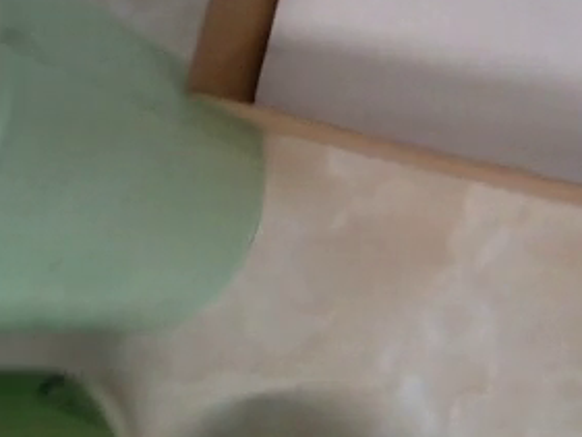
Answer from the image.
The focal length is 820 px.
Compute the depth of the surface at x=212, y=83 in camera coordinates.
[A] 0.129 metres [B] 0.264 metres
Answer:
B
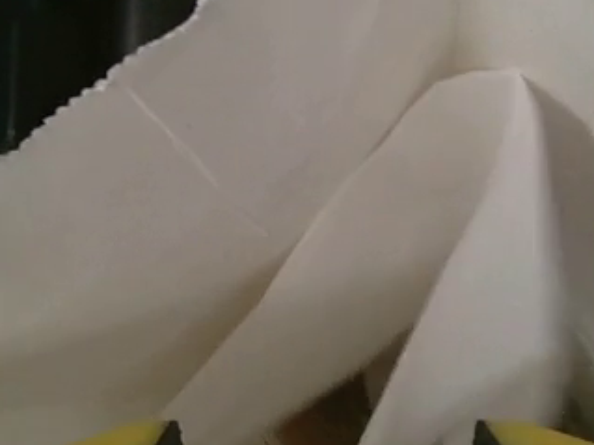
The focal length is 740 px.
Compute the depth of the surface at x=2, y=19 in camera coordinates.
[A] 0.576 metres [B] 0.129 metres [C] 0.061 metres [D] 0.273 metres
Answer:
B
